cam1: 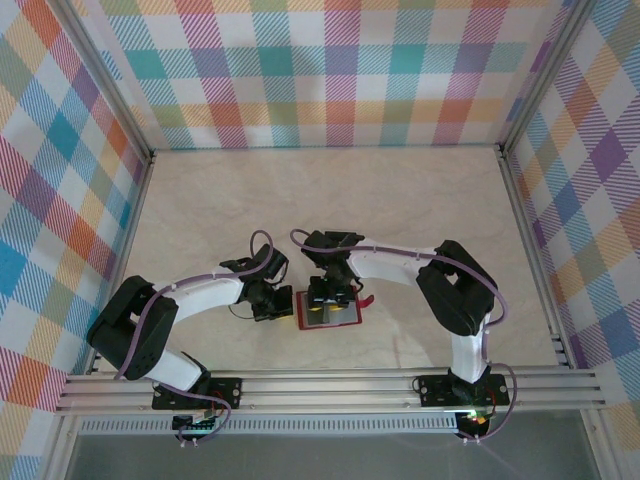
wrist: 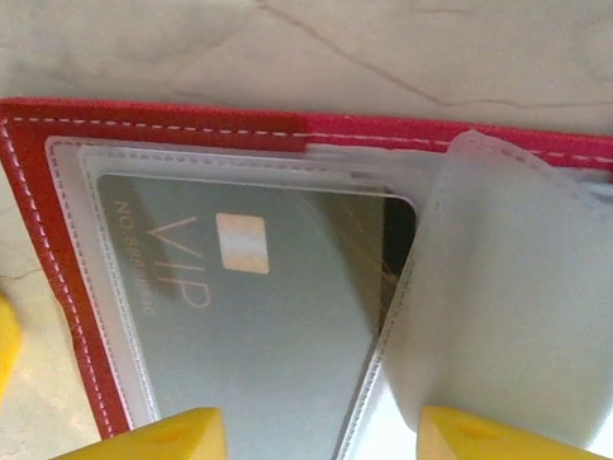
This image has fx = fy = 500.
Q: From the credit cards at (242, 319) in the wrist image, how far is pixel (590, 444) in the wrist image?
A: About 6.3 cm
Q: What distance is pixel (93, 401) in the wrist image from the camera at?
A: About 12.9 cm
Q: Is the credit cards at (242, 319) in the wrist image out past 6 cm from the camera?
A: Yes
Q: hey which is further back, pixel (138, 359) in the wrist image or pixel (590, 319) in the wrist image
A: Pixel (138, 359) in the wrist image
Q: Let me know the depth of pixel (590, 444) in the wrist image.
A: About 7.8 cm
